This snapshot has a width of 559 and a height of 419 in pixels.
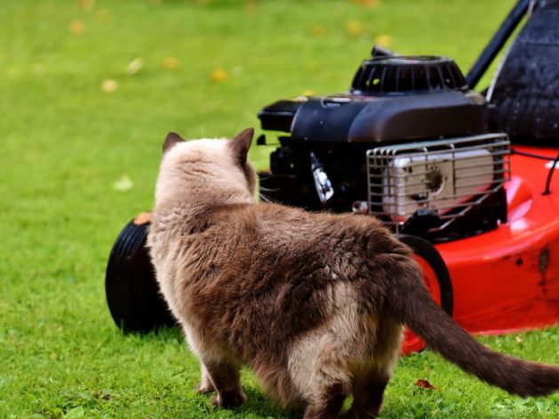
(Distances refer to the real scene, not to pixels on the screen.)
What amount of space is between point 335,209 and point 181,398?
48.5 inches

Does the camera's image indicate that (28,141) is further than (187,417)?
Yes

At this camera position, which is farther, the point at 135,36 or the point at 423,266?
the point at 135,36

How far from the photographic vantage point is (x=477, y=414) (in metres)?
6.69

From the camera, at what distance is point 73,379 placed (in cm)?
764

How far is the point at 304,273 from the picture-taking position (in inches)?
243

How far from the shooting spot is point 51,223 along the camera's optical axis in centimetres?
1240

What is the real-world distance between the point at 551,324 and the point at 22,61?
12905 mm

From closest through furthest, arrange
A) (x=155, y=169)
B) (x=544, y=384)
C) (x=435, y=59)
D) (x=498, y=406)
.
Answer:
(x=544, y=384)
(x=498, y=406)
(x=435, y=59)
(x=155, y=169)

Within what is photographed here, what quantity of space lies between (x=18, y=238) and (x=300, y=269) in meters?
5.80

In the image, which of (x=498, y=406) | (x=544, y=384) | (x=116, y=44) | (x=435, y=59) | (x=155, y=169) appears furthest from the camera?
(x=116, y=44)

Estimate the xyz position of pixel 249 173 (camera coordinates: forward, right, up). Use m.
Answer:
(7.54, -0.11, 0.13)

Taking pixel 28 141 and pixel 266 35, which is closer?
pixel 28 141

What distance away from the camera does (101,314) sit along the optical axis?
9.29 m

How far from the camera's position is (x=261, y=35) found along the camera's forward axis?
21.6m

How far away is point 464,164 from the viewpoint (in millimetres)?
8024

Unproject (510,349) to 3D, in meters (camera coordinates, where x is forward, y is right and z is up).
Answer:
(7.92, 0.85, -0.52)

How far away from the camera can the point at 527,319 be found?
8346mm

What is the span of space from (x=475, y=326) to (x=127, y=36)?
1405cm

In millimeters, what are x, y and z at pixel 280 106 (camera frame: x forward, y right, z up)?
(8373, 3, 402)

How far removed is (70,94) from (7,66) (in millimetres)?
1940

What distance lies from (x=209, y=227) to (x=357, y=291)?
819 mm

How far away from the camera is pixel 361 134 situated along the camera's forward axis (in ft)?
25.2
